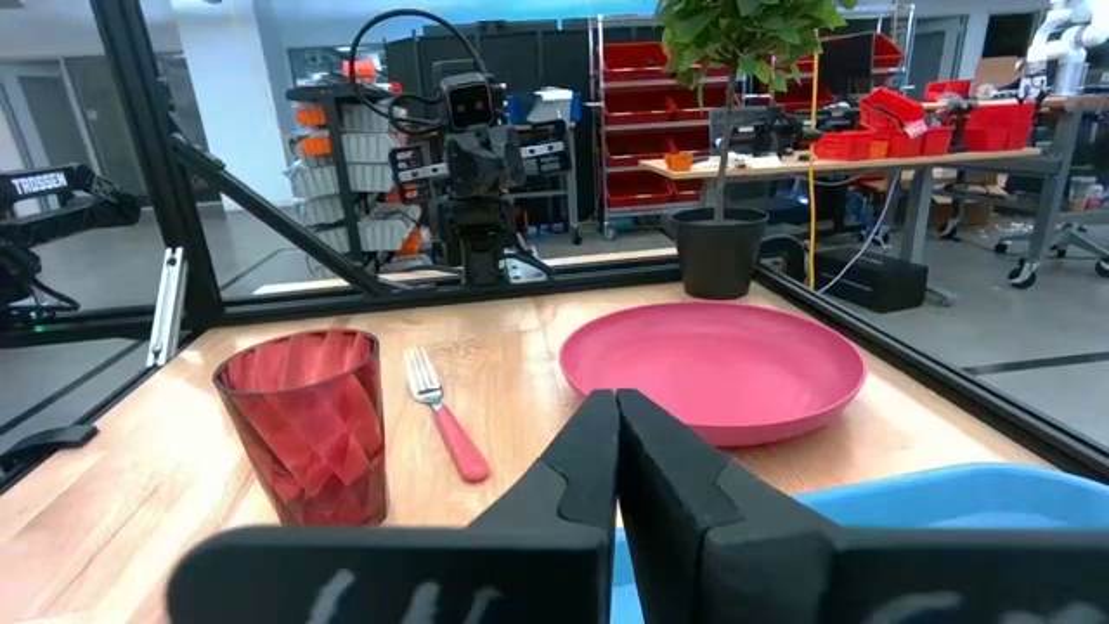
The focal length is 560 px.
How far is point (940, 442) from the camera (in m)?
0.389
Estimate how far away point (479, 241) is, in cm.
73.0
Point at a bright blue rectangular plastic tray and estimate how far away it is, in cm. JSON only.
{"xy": [976, 494], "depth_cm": 31.8}
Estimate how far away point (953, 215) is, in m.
3.824
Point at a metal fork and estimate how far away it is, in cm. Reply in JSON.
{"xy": [425, 387], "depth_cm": 50.9}
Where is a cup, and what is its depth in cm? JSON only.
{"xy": [305, 415], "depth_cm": 28.5}
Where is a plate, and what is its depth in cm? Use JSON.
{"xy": [752, 373], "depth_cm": 49.3}
